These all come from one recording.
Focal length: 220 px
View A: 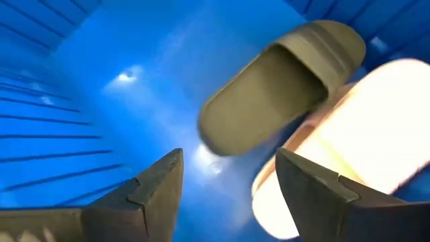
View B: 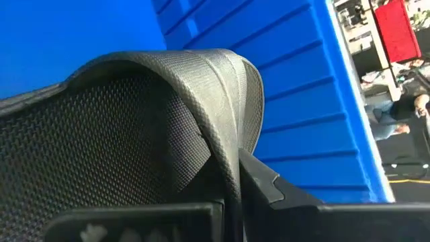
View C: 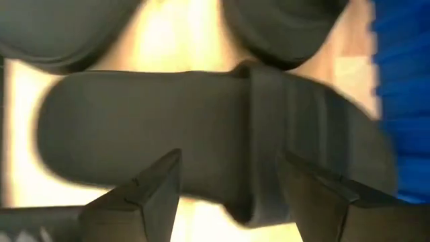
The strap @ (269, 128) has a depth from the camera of 15.0 centimetres.
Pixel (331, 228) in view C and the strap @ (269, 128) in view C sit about 8.7 centimetres from each other.
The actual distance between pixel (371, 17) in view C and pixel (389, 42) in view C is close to 3.4 centimetres.
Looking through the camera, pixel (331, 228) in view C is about 6.7 centimetres away.
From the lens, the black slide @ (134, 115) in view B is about 10.8 centimetres away.
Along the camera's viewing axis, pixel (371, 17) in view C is 20.9 centimetres out.
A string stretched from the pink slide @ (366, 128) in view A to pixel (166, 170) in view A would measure 20.4 centimetres.
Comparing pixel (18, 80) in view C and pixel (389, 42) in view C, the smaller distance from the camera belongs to pixel (18, 80) in view C.
